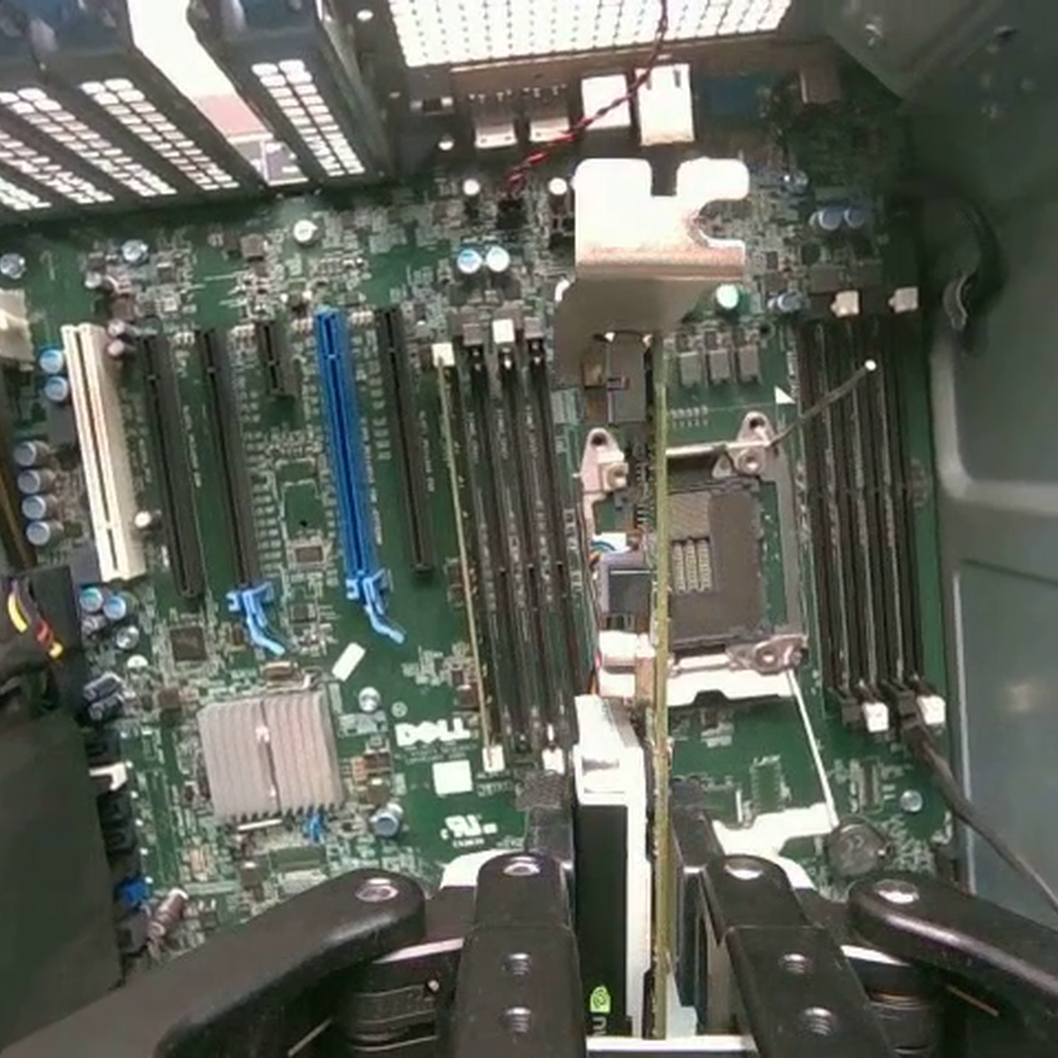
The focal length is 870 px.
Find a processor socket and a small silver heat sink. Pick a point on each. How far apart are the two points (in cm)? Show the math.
Processor socket: at (710, 541), depth ~ 31.0 cm
Small silver heat sink: at (272, 750), depth ~ 30.2 cm
Gap in the image plane ~ 17.1 cm
Depth gap = 31.0 - 30.2 = 0.8 cm
Straight-line distance = sqrt(gap in the image plane**2 + depth gap**2) = sqrt(17.1**2 + 0.8**2) = 17.1 cm
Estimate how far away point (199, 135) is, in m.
0.24
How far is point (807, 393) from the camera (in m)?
0.31
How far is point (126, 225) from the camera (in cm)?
29.4
